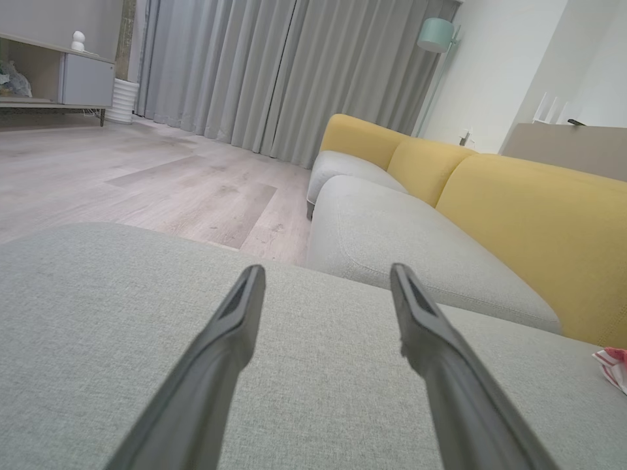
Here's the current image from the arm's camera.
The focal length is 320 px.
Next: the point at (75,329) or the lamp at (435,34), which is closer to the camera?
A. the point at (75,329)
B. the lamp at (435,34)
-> A
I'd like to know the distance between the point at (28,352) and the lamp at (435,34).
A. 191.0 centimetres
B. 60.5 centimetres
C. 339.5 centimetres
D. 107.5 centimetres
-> C
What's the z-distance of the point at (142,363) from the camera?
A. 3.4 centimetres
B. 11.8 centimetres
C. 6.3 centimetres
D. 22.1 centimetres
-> D
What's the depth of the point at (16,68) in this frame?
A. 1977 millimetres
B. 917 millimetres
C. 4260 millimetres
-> A
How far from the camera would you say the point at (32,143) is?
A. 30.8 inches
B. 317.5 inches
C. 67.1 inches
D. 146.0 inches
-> C
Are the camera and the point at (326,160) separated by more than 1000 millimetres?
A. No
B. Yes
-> B
